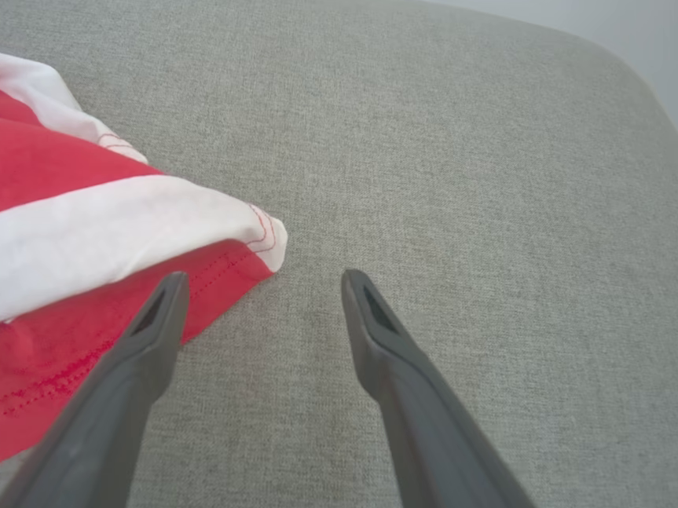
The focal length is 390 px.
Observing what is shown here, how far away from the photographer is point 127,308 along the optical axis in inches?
5.33

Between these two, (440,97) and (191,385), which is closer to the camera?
(191,385)

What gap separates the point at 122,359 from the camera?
0.237 feet

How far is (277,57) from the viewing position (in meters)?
0.23

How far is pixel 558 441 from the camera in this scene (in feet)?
0.54

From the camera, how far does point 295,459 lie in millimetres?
134

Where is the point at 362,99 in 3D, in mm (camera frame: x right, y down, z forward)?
(13, -88, 226)

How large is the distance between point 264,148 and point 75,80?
0.340 ft

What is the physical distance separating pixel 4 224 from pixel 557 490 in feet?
0.73

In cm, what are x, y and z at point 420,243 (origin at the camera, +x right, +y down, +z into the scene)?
(3.8, -0.5, 19.0)

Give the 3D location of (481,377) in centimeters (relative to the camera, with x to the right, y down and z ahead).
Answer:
(5.9, 5.2, 16.8)

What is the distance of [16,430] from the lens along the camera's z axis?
0.358ft

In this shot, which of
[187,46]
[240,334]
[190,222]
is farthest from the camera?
[187,46]

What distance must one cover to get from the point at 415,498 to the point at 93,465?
54mm

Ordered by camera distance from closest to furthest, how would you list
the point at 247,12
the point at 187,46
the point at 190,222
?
1. the point at 190,222
2. the point at 187,46
3. the point at 247,12

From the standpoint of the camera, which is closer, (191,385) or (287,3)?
(191,385)

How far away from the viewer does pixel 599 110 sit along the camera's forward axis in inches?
11.53

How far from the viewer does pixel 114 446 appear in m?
0.06

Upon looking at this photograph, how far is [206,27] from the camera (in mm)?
225

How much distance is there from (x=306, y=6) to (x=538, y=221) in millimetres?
201

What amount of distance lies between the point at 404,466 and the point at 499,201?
0.18 m

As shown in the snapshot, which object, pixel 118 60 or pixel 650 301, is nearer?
pixel 118 60

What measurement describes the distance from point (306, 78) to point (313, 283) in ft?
0.42
